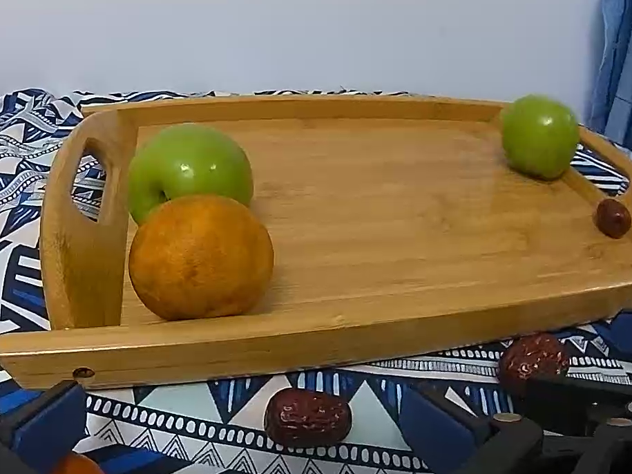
### For a two-finger grasp, how wide is the orange fruit at (201,256)?
A: 4.9 cm B: 10.5 cm
A

### What's the as-the-crow-flies distance from the wooden tray at (408,240) to the green apple at (189,159)?
A: 11.5 cm B: 43.1 cm C: 22.3 cm
A

### The green apple at (189,159) or the orange fruit at (201,256), farther from camera?
A: the green apple B: the orange fruit
A

